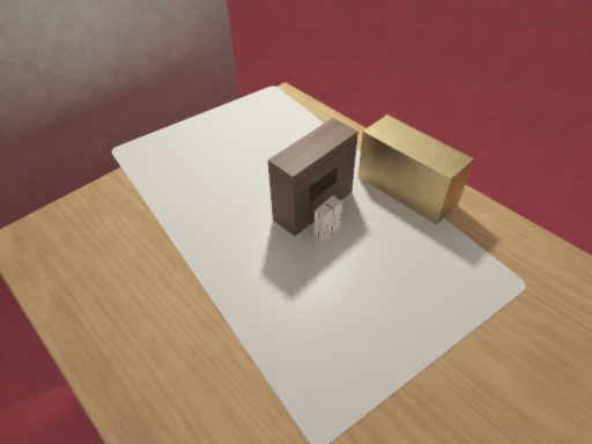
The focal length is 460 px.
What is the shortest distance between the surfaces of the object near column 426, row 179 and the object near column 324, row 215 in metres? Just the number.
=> 0.10
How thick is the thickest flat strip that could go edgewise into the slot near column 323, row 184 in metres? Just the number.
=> 0.03
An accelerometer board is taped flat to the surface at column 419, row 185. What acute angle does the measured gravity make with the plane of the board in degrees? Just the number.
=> 0
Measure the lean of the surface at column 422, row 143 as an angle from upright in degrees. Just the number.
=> 90
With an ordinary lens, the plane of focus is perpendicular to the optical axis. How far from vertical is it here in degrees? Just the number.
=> 48
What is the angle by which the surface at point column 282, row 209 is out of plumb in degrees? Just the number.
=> 0
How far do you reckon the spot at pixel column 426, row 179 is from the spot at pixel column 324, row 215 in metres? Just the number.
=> 0.16
